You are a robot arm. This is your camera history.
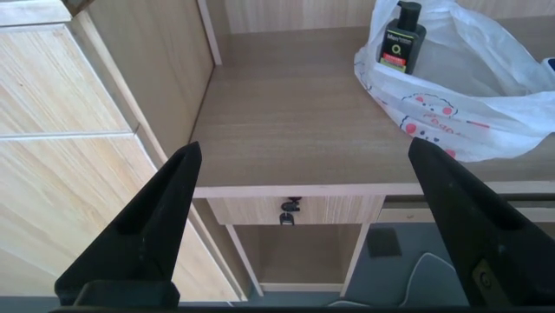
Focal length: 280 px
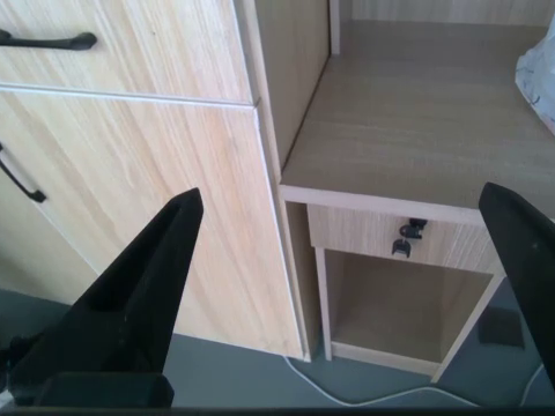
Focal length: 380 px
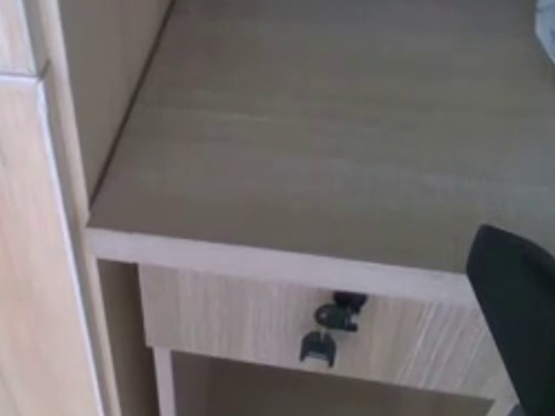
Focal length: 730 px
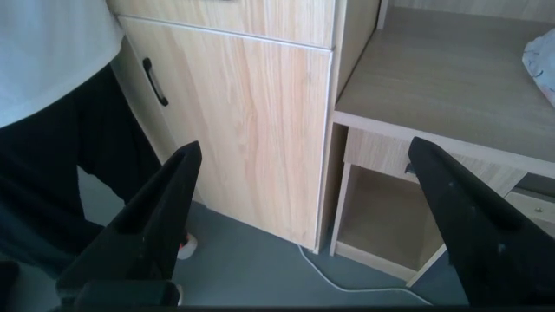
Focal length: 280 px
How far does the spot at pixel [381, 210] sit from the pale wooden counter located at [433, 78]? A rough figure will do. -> 22in
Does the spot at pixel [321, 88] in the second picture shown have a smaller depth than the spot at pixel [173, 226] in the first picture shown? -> no
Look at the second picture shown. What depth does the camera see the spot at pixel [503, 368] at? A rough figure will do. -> 36in
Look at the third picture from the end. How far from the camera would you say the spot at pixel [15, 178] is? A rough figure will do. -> 23in
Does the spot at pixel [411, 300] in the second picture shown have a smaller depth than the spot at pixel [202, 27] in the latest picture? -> no
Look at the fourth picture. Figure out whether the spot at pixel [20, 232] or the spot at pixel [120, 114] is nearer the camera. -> the spot at pixel [20, 232]
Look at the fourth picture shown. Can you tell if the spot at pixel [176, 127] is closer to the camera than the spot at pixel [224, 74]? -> no
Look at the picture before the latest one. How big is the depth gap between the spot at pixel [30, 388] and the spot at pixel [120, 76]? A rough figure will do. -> 4in
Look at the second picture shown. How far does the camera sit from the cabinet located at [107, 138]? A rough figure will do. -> 19in
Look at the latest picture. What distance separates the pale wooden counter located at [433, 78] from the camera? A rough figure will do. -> 22in
